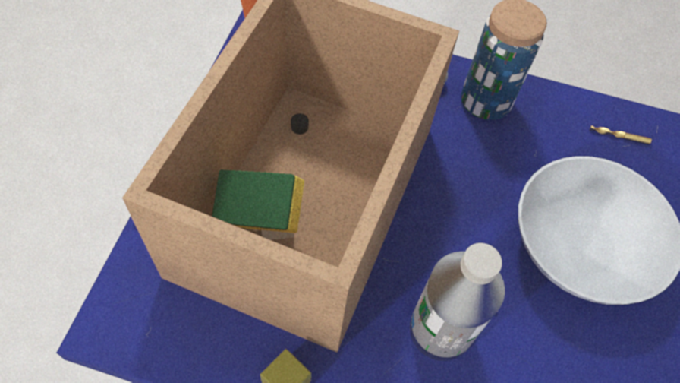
What's the length of the vector from the jar located at (503, 58) to the cap located at (299, 124)?
Answer: 0.245 m
Where along the depth axis is the jar located at (503, 58), counting from the camera?
Answer: 0.690 m
What depth would a depth sensor at the camera report for the bowl located at (599, 230)?
Answer: 0.714 m
Is the surface at (28, 96) less than 0.7 m out from the lens?
Answer: No
Identify whichever of the cap located at (299, 124) and the sponge located at (259, 200) lies farther from the camera.
Answer: The cap
Which is further into the scene, the surface at (225, 28) or the surface at (221, 77)?
Answer: The surface at (225, 28)
